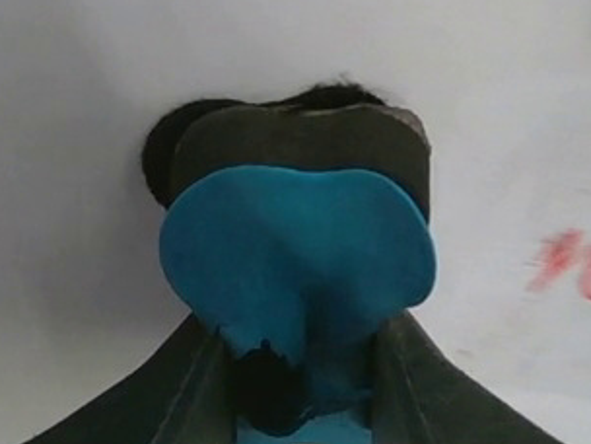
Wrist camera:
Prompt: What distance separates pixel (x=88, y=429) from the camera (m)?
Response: About 0.086 m.

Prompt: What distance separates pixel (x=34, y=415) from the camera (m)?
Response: About 0.156 m.

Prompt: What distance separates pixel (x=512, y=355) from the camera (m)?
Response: About 0.172 m.

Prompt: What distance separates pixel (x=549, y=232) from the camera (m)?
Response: About 0.148 m.

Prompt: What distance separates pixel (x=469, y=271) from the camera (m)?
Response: About 0.152 m.

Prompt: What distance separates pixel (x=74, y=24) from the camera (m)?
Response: About 0.102 m.

